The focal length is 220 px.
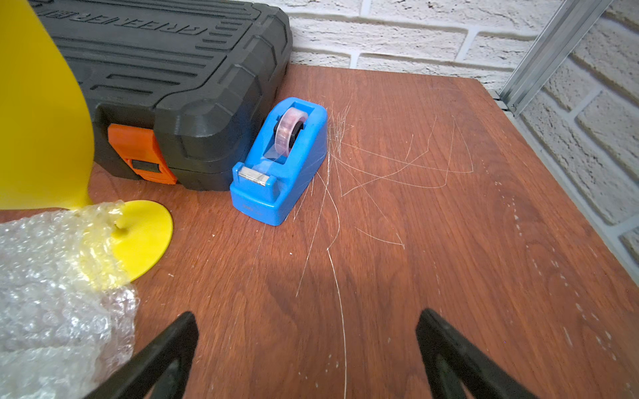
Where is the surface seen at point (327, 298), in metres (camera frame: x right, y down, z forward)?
(0.012, 0.068, 0.162)

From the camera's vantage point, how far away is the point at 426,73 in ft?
1.27

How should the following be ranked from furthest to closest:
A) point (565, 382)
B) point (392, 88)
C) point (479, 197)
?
point (392, 88)
point (479, 197)
point (565, 382)

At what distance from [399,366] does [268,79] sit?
0.26m

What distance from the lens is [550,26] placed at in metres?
0.34

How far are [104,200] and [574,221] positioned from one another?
0.45 metres

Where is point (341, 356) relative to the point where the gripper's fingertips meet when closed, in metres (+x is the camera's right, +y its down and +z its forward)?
(0.019, 0.044, 0.047)

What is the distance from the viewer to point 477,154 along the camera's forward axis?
273 millimetres

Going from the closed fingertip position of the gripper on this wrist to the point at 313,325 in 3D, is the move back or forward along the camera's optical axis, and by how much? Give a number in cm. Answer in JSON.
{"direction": "forward", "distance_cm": 5.7}

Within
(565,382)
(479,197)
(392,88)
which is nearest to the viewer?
(565,382)

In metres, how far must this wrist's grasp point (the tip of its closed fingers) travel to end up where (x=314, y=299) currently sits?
0.07

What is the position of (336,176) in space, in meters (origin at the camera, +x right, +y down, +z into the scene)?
(0.027, -0.020, 0.231)

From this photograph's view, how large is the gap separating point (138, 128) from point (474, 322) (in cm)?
27.6

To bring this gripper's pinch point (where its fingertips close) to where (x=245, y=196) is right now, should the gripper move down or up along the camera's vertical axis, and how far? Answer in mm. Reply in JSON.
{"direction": "up", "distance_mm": 51}

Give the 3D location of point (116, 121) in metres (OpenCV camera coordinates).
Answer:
(-0.144, -0.052, 0.166)

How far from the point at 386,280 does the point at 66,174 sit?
0.691ft

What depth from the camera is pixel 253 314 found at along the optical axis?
0.15 meters

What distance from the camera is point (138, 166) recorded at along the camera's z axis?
186 millimetres

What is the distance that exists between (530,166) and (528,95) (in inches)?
8.16

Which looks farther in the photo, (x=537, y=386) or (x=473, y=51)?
(x=473, y=51)

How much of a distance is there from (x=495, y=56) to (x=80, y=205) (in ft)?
1.80

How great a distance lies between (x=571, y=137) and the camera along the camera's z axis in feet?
1.04

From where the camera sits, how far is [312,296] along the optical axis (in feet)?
0.53

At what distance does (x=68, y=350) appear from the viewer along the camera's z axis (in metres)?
0.14

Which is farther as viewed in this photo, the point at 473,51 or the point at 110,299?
the point at 473,51

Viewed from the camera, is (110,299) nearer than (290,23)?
Yes

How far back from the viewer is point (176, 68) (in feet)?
0.62
